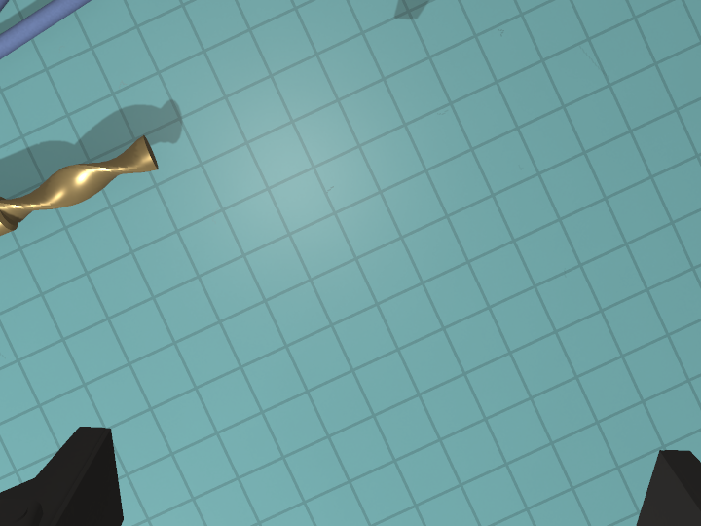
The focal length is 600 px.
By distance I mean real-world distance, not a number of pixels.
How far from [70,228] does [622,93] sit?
0.184 m

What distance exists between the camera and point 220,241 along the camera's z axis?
0.196 m

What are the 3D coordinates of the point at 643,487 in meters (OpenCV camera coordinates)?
(0.095, 0.073, 0.197)

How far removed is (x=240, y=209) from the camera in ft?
0.643

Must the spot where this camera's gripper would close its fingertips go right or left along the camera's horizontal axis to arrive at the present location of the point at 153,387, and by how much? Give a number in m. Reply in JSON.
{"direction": "left", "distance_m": 0.071}

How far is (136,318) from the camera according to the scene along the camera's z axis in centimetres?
19.7

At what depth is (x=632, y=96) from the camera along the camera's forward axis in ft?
0.639

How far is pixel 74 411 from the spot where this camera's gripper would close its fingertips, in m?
0.122

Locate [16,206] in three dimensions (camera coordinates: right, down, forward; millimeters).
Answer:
(-102, -17, 185)

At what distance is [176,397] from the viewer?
0.647 feet

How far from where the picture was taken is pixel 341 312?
19.6 cm

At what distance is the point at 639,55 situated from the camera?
0.195 metres

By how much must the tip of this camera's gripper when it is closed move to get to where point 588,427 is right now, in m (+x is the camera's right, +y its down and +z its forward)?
(0.071, 0.008, 0.073)

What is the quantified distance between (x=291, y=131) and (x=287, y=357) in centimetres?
7.3

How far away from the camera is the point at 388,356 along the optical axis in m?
0.197

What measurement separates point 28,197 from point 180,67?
62 mm

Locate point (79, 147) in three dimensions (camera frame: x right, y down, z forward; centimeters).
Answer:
(-8.8, -3.7, 19.6)

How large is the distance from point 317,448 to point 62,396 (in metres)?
0.085

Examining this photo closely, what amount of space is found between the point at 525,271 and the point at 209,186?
0.106 meters

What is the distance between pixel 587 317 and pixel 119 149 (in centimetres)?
16.1

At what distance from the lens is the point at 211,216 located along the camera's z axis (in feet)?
0.643
